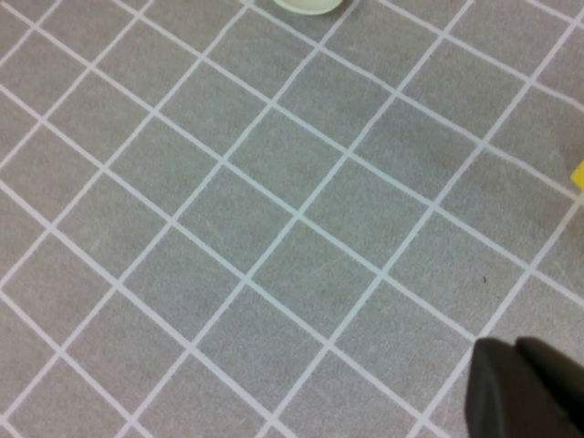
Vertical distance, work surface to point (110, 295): 0.0 centimetres
